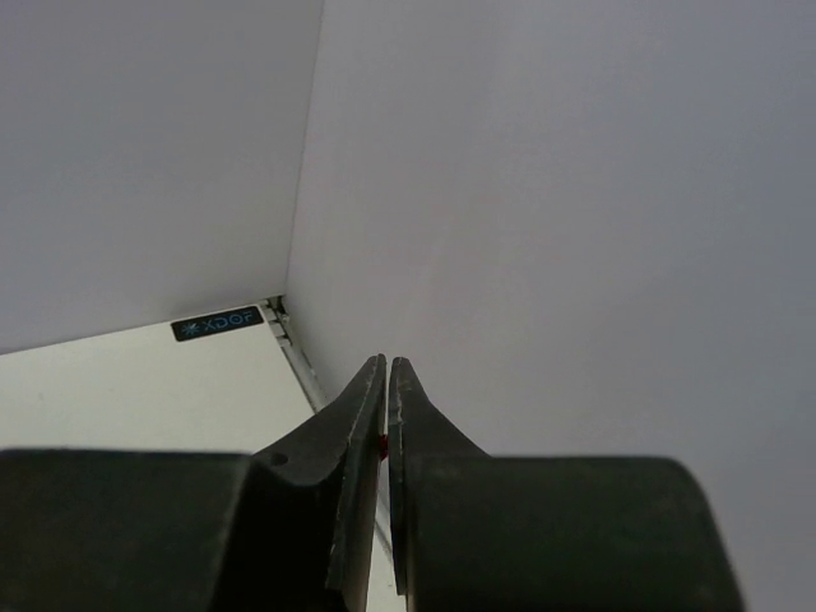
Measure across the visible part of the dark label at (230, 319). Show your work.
True size ≈ 11.0 cm
Edge pixels: (174, 332), (261, 313)
Size in the image = √((261 − 174)² + (332 − 313)²) = 89 px
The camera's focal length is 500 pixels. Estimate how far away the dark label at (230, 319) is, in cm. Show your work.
Distance = focal length × true size ÷ size in the image = 500 × 11.0 ÷ 89 = 61.8 cm
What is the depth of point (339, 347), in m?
0.592
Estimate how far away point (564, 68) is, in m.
0.271
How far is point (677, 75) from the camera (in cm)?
22.3
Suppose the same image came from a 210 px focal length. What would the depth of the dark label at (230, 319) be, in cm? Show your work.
Distance = focal length × true size ÷ size in the image = 210 × 11.0 ÷ 89 = 26.0 cm
